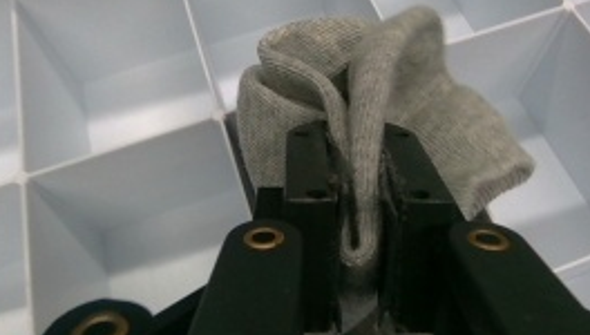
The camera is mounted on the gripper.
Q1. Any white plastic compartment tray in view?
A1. Yes

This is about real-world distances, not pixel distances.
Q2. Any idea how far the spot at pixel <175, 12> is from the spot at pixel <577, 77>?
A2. 0.197 m

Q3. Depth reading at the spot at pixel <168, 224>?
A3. 0.221 m

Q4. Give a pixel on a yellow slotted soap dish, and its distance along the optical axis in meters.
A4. I can't tell, because I don't see any yellow slotted soap dish.

